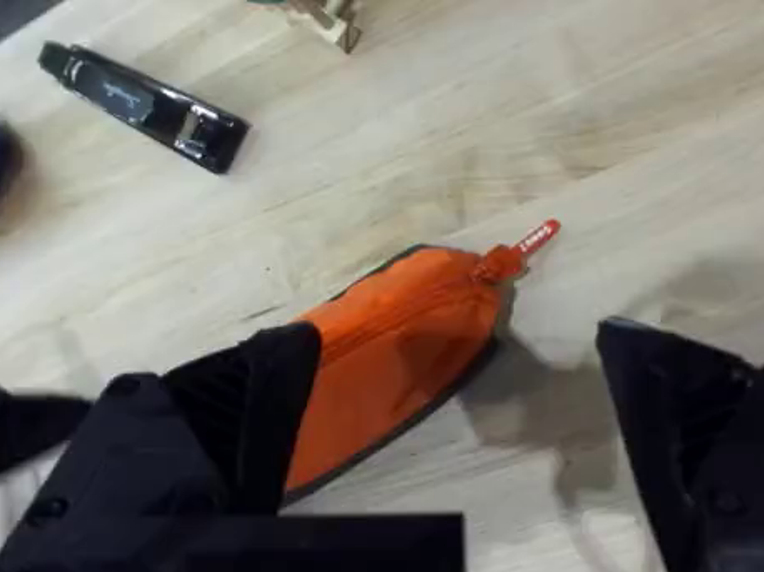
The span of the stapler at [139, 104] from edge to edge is 34 mm.
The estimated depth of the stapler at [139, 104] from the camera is 374 mm.
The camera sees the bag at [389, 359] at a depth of 295 mm.
